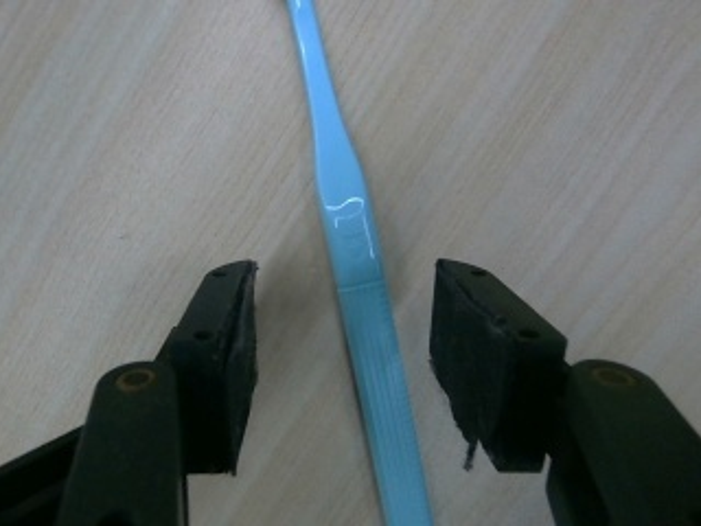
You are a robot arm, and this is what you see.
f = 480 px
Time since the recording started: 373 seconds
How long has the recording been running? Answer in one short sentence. The recording has been running for 373 seconds.
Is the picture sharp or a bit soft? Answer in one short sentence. The picture is a bit soft, with slightly blurred fine detail.
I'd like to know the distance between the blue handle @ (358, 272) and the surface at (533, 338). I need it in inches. Somewhere around 2.2 inches.
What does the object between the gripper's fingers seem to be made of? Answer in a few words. Smooth, shiny plastic
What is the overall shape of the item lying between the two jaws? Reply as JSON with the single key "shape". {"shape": "long and thin, narrowing toward the top"}
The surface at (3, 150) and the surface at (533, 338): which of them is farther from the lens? The surface at (3, 150) is deeper.
